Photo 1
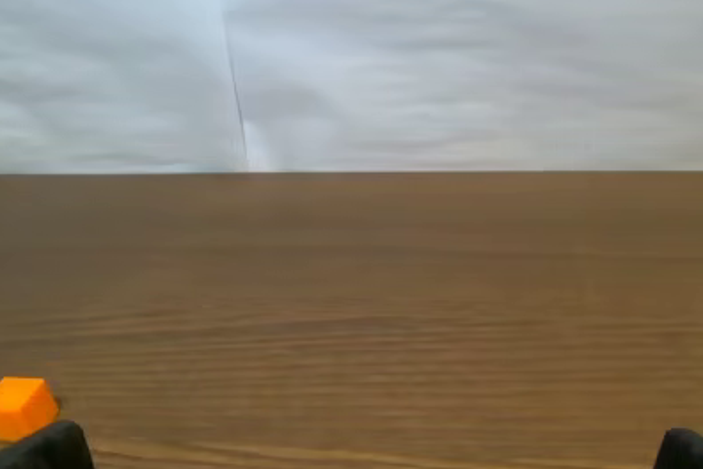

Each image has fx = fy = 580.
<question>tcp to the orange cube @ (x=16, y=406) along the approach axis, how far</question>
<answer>17.7cm.</answer>
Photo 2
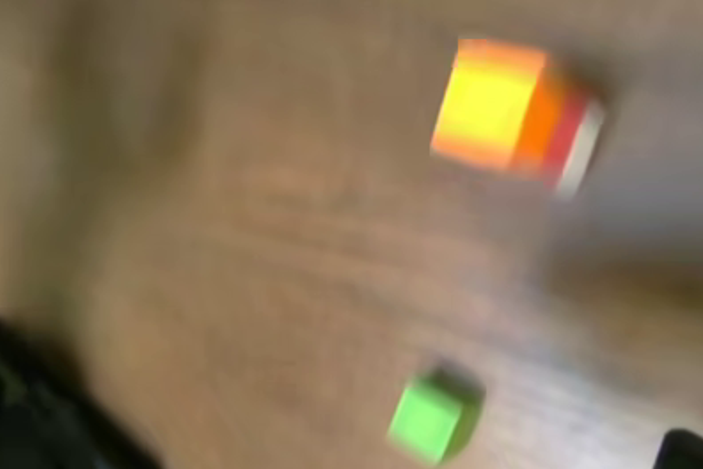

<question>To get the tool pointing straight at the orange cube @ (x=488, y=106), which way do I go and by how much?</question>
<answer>3.2cm to the right, 3.9cm up.</answer>
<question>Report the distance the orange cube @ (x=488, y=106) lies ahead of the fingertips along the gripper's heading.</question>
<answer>9.9cm.</answer>
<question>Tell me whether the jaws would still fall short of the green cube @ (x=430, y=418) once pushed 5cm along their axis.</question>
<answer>Yes.</answer>
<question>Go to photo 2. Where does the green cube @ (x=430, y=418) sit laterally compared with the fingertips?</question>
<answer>2.2cm to the right.</answer>
